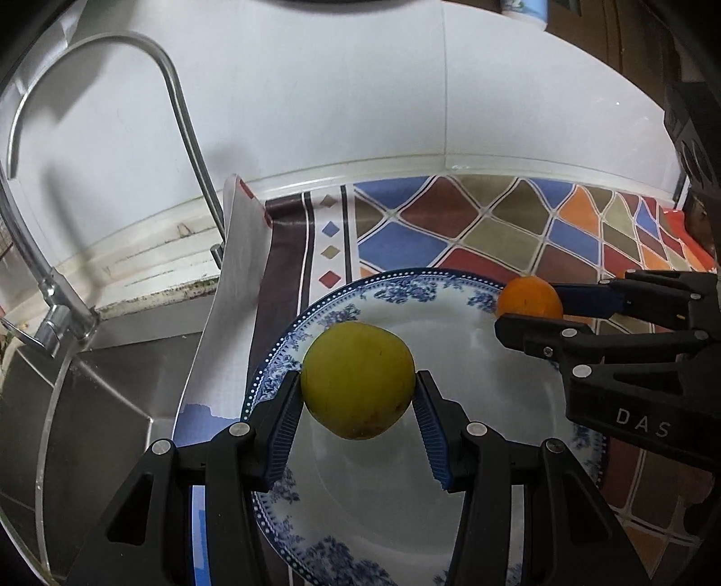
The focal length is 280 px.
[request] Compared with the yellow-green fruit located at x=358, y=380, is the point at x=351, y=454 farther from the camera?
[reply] Yes.
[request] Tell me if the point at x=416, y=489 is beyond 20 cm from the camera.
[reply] No.
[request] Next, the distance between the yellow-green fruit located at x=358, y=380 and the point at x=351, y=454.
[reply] That's roughly 6.1 cm.
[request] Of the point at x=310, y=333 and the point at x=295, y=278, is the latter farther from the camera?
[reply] Yes.
